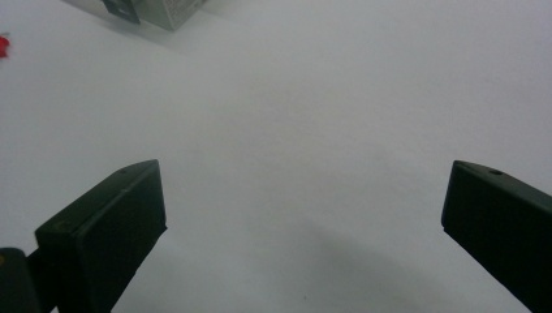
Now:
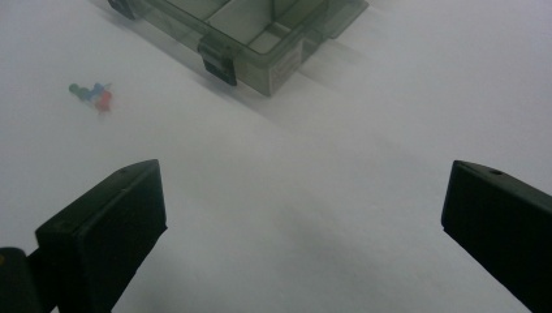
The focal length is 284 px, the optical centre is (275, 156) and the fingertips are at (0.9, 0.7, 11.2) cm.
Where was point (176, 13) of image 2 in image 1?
out of view
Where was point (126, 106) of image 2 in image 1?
[26, 51]
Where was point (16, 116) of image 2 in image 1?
out of view
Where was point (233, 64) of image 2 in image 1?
[131, 1]
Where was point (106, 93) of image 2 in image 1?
[3, 40]
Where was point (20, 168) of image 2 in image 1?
out of view
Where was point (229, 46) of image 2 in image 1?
out of view
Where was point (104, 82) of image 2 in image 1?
[2, 31]
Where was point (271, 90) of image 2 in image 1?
[172, 24]
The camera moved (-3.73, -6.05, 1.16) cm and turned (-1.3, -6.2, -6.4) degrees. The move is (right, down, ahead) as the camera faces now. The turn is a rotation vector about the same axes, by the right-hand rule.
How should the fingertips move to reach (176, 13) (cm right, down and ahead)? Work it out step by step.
Same point in image 1: out of view, so can't triangulate
Estimated depth ≈ 18.4 cm
Right of the camera = (x - centre x) · depth / focal length = (176 - 275) · 18.4 / 284 = -6.4 cm
Down from the camera = (y - centre y) · depth / focal length = (13 - 156) · 18.4 / 284 = -9.3 cm
From the fingertips = (right, down, depth) - fingertips = (-6.4, -9.3, 18.4) - (0.9, 0.7, 11.2) = (-7.3, -10.0, 7.2) cm
Between the fingers? no
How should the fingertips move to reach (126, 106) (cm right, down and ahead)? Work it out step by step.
Same point in image 1: (26, 51)
Lens distortion: small
With the camera's turn undone = (26, 51) rotated by (1.3, 6.2, 6.4) degrees = (86, 29)
Disparity in y = 29 - 106 = -77 px
Pixels from centre = 29 - 156 = -127 px
Depth = (focal length · move down - pixels from centre · move ahead) / disparity = (284 · (-6.05) - (-127) · 1.16) / (-77) = (-1718.2 - (-147.32)) / (-77) = -1570.88 / (-77) = 20.4 cm
Right of the camera = (x - centre x) · depth / focal length = (126 - 275) · 20.4 / 284 = -10.7 cm
Down from the camera = (y - centre y) · depth / focal length = (106 - 156) · 20.4 / 284 = -3.6 cm
From the fingertips = (right, down, depth) - fingertips = (-10.7, -3.6, 20.4) - (0.9, 0.7, 11.2) = (-11.6, -4.3, 9.2) cm
Between the fingers? no
